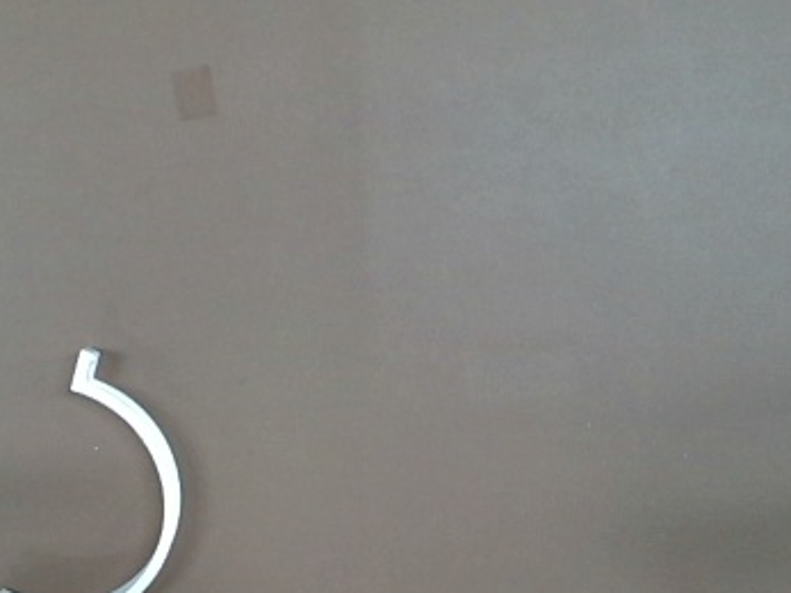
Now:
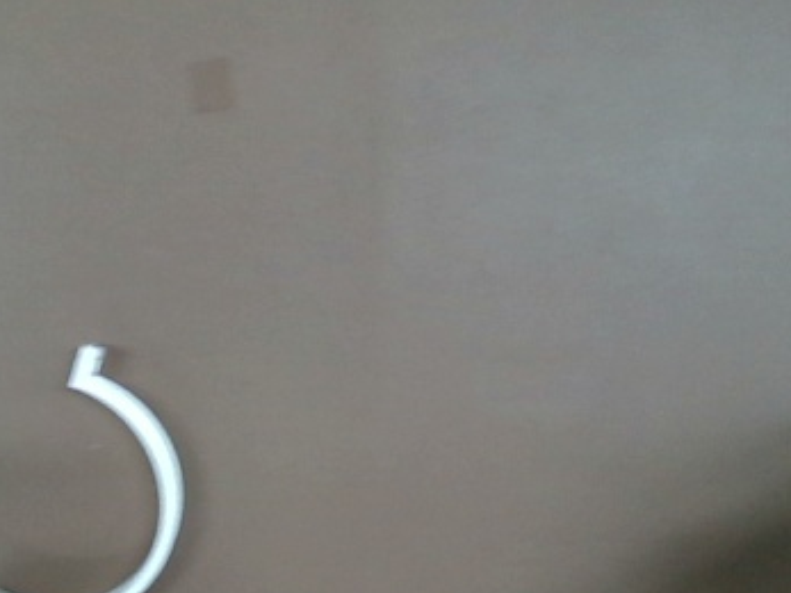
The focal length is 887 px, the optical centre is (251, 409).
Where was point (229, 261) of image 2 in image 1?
[218, 262]
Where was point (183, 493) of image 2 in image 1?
[182, 491]
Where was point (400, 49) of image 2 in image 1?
[376, 49]
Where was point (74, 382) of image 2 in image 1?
[75, 386]
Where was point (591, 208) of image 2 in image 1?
[570, 196]
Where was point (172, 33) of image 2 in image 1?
[154, 44]
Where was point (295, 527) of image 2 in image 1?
[293, 520]
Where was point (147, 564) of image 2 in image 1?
[149, 562]
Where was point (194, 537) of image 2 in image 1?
[195, 533]
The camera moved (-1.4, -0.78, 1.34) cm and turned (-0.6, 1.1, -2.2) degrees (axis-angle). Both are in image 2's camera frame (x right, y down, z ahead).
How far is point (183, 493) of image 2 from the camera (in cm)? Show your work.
Same point in image 1: (182, 491)
Lens distortion: small
With the camera's turn undone = (182, 491) rotated by (0.6, -1.1, 2.2) degrees = (162, 479)
Parallax in x = 162 - 183 = -21 px
Pixels from centre = 162 - 251 = -89 px
Depth = (focal length * move right - pixels from centre * move ahead) / parallax = (887 * (-1.4) - (-89) * 1.34) / (-21) = (-1241.8 - (-119.26)) / (-21) = -1122.54 / (-21) = 53.5 cm
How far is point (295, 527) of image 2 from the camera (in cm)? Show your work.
Same point in image 1: (293, 520)
Lens distortion: small
With the camera's turn undone = (293, 520) rotated by (0.6, -1.1, 2.2) degrees = (272, 512)
Parallax in x = 272 - 295 = -23 px
Pixels from centre = 272 - 251 = 21 px
Depth = (focal length * move right - pixels from centre * move ahead) / parallax = (887 * (-1.4) - 21 * 1.34) / (-23) = (-1241.8 - 28.14) / (-23) = -1269.94 / (-23) = 55.2 cm
